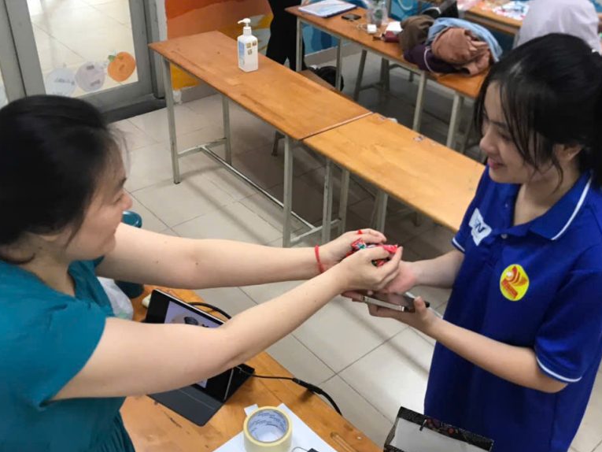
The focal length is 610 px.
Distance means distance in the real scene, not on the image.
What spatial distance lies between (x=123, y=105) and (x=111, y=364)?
3.85 meters

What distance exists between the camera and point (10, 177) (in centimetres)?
84

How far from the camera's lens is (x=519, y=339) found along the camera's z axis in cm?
119

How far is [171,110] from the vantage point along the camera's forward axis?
355cm

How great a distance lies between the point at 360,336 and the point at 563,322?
66.5 inches

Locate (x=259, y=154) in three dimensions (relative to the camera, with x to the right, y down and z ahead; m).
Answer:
(-0.28, -0.47, 4.06)

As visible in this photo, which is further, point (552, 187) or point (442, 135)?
point (442, 135)

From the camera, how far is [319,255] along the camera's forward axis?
4.92ft

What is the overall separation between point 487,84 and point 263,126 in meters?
3.37

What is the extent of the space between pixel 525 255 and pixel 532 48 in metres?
0.38

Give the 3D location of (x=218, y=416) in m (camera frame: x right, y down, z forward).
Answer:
(-0.20, 0.46, 1.50)

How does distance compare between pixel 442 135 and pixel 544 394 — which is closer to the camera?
pixel 544 394

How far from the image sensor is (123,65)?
439 centimetres

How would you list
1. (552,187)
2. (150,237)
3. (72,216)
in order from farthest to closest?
(150,237) > (552,187) > (72,216)

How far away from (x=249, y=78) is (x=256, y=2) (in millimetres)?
1857

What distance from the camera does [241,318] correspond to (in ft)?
3.56

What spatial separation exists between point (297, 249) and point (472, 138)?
301 centimetres

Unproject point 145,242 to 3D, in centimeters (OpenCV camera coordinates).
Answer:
(-32, 3, 129)

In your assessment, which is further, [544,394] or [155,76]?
[155,76]

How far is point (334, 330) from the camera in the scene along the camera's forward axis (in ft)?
9.00

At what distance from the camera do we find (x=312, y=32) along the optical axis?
5.10m

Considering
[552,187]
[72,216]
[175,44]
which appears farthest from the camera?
[175,44]

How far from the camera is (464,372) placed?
141 centimetres
